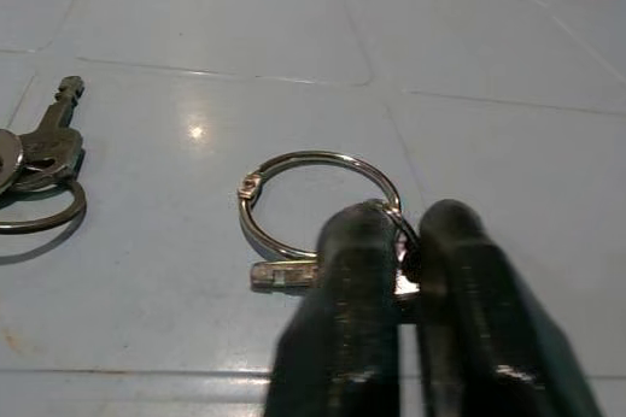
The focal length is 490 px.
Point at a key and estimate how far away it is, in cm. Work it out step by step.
Pixel: (53, 145)
Edges: (34, 131), (82, 141)
Apparent size = √((82 - 34)² + (141 - 131)²) = 49 px
Real size ≈ 1.2 cm
Depth = focal length · real size / apparent size = 490 · 1.2 / 49 = 12.0 cm
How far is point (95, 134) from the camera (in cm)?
13.3
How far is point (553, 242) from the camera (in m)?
0.13
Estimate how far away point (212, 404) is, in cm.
8.7
